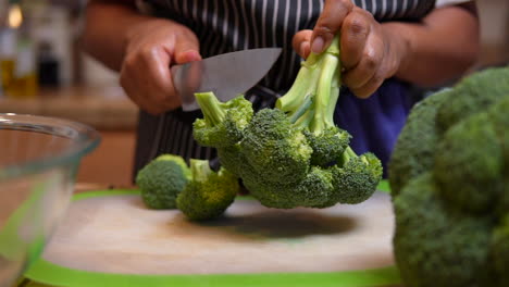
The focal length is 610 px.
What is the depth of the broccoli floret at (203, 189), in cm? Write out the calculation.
Edges: (208, 162), (188, 219)
Real size: about 8.9 cm
Size in pixels = sqrt((208 - 188)^2 + (219 - 162)^2) = 60 px
Distance from the camera = focal length * real size / size in pixels = 610 * 8.9 / 60 = 90.5 cm
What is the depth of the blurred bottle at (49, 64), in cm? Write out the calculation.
Edges: (47, 42), (48, 88)
Real size: about 22.8 cm
Size in pixels = sqrt((48 - 47)^2 + (88 - 42)^2) = 46 px
Distance from the camera = focal length * real size / size in pixels = 610 * 22.8 / 46 = 302.3 cm
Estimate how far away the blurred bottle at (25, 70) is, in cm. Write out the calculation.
Edges: (30, 40), (21, 96)
Real size: about 24.4 cm
Size in pixels = sqrt((30 - 21)^2 + (96 - 40)^2) = 57 px
Distance from the camera = focal length * real size / size in pixels = 610 * 24.4 / 57 = 261.1 cm
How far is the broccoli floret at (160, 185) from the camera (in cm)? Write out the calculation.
Edges: (135, 179), (190, 178)
Real size: about 8.9 cm
Size in pixels = sqrt((190 - 135)^2 + (179 - 178)^2) = 55 px
Distance from the camera = focal length * real size / size in pixels = 610 * 8.9 / 55 = 98.7 cm
